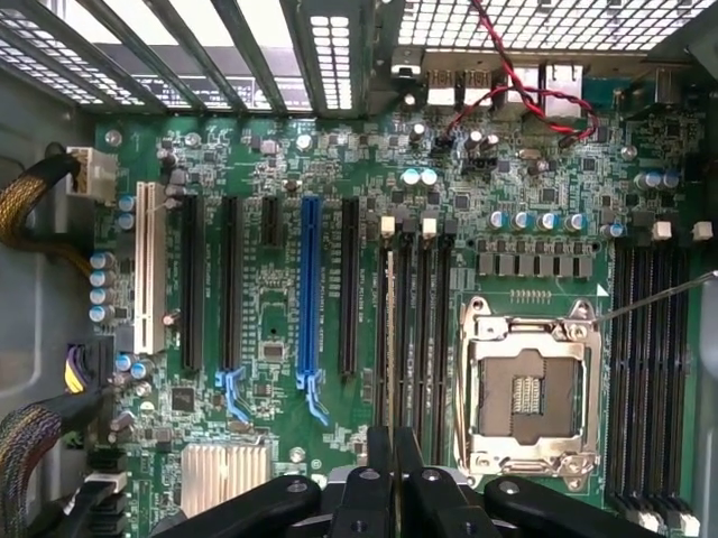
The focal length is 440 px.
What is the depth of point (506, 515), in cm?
9.4
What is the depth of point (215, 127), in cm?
23.2
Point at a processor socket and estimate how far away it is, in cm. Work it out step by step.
Location: (527, 391)
Endpoints: (454, 392), (599, 395)
Span in the image = sqrt((599 - 454)^2 + (395 - 392)^2) = 145 px
Actual span: about 7.8 cm
Depth = focal length * actual span / span in the image = 440 * 7.8 / 145 = 23.7 cm
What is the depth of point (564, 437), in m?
0.231
